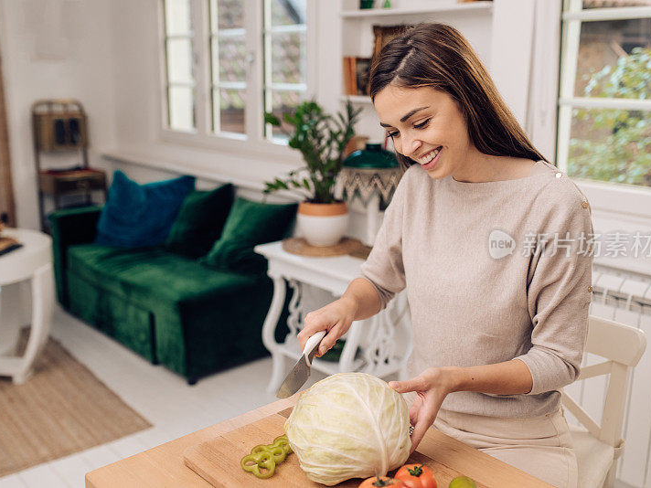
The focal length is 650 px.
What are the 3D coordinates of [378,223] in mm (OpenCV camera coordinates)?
(238, -91, 2887)

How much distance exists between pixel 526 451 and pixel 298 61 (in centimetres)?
277

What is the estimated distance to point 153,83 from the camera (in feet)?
15.8

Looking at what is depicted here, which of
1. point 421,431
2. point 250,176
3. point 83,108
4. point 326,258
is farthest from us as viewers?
point 83,108

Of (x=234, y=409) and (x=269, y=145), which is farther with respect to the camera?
(x=269, y=145)

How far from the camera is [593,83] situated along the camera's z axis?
231 cm

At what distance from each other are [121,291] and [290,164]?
45.2 inches

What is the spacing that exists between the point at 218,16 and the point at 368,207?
216cm

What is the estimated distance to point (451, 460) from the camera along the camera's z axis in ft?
3.51

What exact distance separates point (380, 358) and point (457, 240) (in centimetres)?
147

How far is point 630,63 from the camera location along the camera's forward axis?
2.20 metres

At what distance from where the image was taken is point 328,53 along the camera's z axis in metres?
3.15

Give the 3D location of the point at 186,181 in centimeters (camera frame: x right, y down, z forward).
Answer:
(-87, -39, 408)

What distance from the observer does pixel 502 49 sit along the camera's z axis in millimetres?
2402

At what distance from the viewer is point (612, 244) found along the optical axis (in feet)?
7.15

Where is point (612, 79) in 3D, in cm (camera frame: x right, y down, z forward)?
(99, -57, 225)

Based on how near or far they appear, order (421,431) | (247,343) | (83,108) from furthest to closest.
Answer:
1. (83,108)
2. (247,343)
3. (421,431)

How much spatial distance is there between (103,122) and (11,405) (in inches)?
118

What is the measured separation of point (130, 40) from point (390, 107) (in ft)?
14.2

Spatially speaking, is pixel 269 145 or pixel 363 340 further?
pixel 269 145

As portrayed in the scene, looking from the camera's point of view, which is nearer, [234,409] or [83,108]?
[234,409]

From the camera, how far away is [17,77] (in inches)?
190

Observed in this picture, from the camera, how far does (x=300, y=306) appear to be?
296 cm
